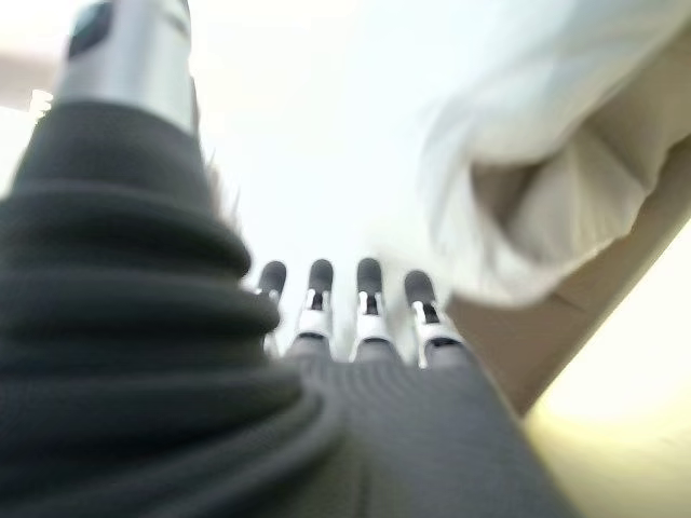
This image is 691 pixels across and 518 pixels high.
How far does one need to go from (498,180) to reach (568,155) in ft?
0.189

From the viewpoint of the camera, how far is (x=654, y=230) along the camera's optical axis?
1.162 ft

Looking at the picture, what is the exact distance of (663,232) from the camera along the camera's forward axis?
349 mm

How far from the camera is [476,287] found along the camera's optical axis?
281mm

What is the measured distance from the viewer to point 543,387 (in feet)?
1.430

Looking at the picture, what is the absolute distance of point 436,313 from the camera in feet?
0.448

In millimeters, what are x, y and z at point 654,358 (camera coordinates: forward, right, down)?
(464, 499, 145)

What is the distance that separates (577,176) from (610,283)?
0.660 ft

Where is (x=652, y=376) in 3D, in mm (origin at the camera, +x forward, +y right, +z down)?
(465, 498, 171)

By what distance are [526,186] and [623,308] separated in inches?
10.16

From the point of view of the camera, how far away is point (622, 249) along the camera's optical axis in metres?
0.376

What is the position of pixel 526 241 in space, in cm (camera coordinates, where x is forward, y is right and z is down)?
(26.4, 17.2, -1.7)

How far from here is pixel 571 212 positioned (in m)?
0.261

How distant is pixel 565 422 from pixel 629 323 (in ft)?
0.738

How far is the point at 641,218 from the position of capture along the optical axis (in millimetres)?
362

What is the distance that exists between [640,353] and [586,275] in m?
0.206

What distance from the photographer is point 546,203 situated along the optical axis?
266mm

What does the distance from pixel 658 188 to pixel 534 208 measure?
221 millimetres
